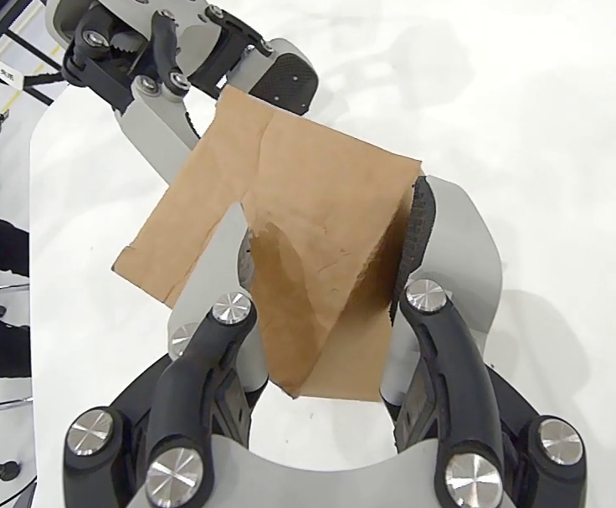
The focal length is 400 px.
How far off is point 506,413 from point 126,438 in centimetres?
6.9

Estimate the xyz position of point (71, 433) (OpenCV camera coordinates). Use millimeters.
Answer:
(-41, 31, 77)

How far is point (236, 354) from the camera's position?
0.279ft

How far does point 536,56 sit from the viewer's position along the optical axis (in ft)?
0.636

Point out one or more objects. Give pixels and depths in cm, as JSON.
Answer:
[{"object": "carton", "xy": [323, 210], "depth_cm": 11.6}]

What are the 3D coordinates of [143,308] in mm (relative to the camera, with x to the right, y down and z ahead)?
(-114, 37, 294)

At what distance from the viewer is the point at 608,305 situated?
14.6cm

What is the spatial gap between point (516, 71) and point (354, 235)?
15.8 centimetres

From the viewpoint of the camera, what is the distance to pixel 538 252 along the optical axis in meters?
0.166

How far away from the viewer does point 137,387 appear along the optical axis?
3.43 inches

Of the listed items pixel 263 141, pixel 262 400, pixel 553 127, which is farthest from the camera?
pixel 262 400

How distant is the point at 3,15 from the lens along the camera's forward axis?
996 mm

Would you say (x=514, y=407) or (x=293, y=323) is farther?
(x=293, y=323)

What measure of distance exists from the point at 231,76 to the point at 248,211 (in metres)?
0.138

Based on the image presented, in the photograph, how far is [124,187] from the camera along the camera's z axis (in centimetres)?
36.6

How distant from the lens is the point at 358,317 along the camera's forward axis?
0.117 metres

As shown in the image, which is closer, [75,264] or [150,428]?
[150,428]

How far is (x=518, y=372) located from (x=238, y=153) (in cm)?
13.4
